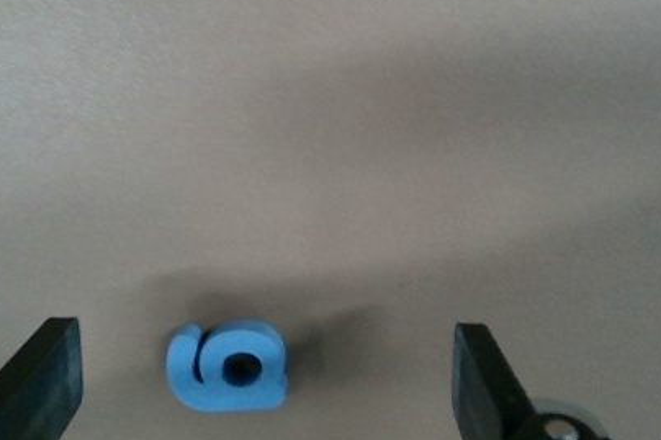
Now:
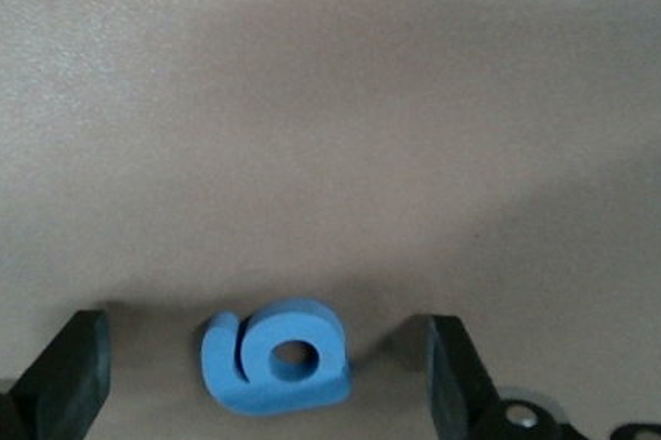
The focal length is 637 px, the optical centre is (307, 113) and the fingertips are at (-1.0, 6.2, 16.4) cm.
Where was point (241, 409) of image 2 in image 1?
[197, 405]
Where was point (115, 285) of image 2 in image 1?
[88, 293]
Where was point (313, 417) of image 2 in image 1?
[253, 419]
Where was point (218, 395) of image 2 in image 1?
[178, 392]
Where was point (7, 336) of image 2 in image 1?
out of view
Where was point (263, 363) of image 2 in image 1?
[217, 369]
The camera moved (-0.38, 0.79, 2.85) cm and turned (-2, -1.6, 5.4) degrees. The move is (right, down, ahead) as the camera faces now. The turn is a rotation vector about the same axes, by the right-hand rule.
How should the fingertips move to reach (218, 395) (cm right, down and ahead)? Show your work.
In image 1: (178, 392)
Lens distortion: small, but there's too little parallax to triangulate reliably
Depth ≈ 14.4 cm
Right of the camera = (x - centre x) * depth / focal length = (218 - 307) * 14.4 / 637 = -2.0 cm
Down from the camera = (y - centre y) * depth / focal length = (395 - 113) * 14.4 / 637 = 6.4 cm
From the fingertips = (right, down, depth) - fingertips = (-2.0, 6.4, 14.4) - (-1.0, 6.2, 16.4) = (-1.0, 0.2, -2.0) cm
Is that point where the fingertips would close? yes
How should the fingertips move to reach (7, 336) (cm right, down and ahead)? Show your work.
In image 1: out of view, so can't triangulate
Depth ≈ 15.2 cm
Right of the camera ≈ -7.3 cm
Down from the camera ≈ 5.4 cm
From the fingertips = (right, down, depth) - fingertips = (-7.3, 5.4, 15.2) - (-1.0, 6.2, 16.4) = (-6.3, -0.8, -1.2) cm
Is that point where the fingertips would close? no
